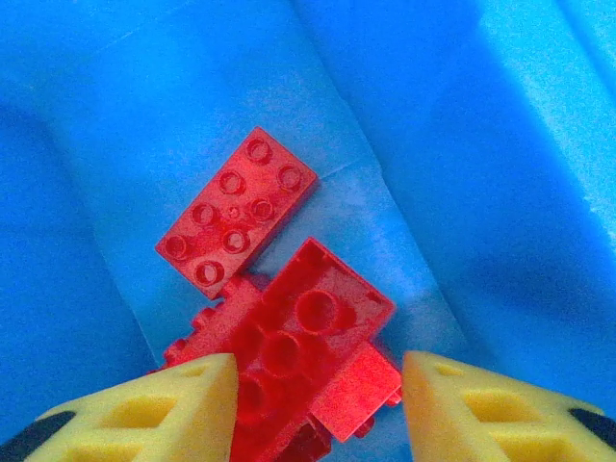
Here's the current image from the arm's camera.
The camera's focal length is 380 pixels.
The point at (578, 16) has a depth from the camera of five centimetres.
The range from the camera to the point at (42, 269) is thirteen centimetres.
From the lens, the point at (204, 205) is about fifteen centimetres away.
